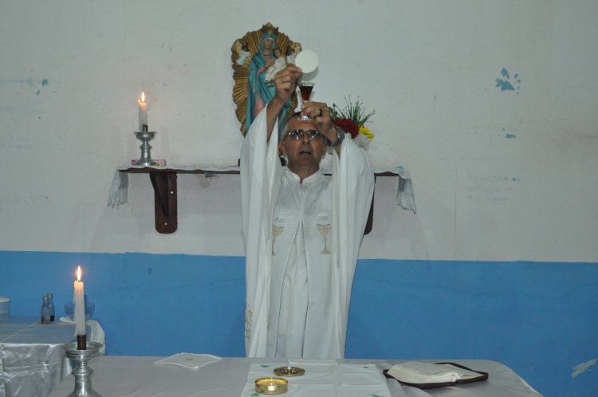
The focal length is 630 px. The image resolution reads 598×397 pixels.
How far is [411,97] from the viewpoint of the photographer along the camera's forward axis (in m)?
3.70

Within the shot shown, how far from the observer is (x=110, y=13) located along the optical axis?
12.0 feet

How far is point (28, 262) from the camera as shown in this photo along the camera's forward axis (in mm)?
3705

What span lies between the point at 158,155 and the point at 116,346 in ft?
3.76

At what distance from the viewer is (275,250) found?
10.0 ft

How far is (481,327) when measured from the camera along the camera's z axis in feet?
12.3

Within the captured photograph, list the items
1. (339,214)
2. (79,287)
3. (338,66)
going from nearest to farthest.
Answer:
(79,287), (339,214), (338,66)

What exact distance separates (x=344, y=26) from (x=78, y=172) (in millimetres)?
1759

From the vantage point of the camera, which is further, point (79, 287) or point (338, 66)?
point (338, 66)

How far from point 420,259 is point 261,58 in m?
1.48

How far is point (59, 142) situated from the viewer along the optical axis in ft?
12.1

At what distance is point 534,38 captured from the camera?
146 inches

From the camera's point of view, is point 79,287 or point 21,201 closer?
point 79,287

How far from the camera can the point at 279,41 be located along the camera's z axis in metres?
3.58

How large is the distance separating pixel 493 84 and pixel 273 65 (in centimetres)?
130

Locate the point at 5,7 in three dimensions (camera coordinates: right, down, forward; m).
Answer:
(-1.69, -1.10, 3.66)

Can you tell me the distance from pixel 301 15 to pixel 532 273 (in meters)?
2.02

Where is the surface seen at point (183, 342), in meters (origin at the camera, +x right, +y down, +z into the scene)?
(-0.68, 0.84, 3.72)

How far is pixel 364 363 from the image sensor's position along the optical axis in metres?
2.08

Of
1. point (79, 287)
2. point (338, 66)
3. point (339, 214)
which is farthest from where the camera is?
point (338, 66)

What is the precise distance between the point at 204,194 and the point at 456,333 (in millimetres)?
1697

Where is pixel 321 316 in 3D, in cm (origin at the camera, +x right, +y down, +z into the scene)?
(11, 57, 305)
